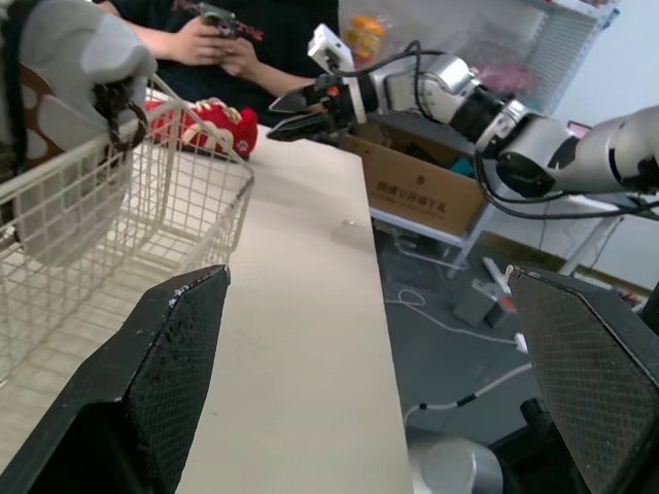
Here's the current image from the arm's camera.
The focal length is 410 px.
<question>Distance of the surface at (334, 327) from the lens?</question>
<answer>37.3 cm</answer>
<question>camera-to-surface at (399, 63) minus camera-to-surface at (642, 119)?</question>
<answer>12.2 cm</answer>
<question>What is the distance between the surface at (595, 323) and the surface at (498, 138), measured point to point?</question>
<answer>41.8 cm</answer>
<question>How much deeper does the surface at (245, 338) sit in the image than the surface at (60, 34)?</question>
<answer>13.0 cm</answer>
<question>Range to the surface at (498, 138)?</question>
<answer>44.2 cm</answer>
<question>How much distance separates the camera from the surface at (595, 323)?</question>
<answer>7.0 cm</answer>
